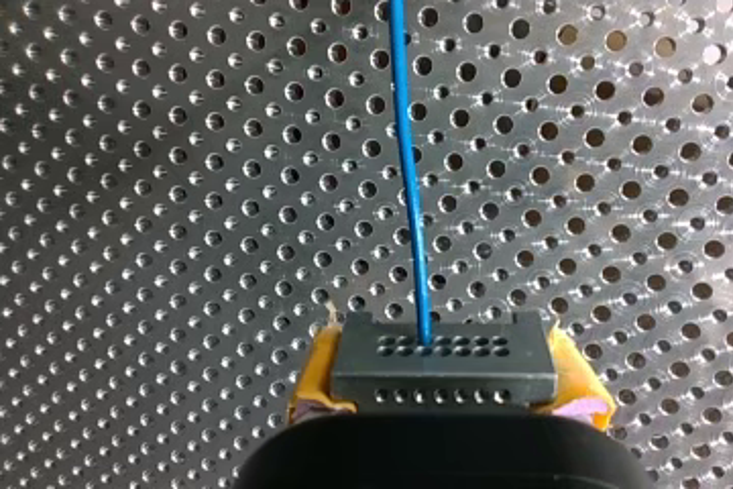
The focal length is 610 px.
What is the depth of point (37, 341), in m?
0.365
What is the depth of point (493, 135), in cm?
27.8
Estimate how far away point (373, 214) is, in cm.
30.0
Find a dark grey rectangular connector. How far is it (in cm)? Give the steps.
Location: (483, 369)
Opposite edges: (334, 363), (552, 361)
Apparent size = sqrt((552 - 334)^2 + (363 - 361)^2) = 218 px
True size ≈ 4.1 cm
Depth = focal length * true size / apparent size = 610 * 4.1 / 218 = 11.5 cm
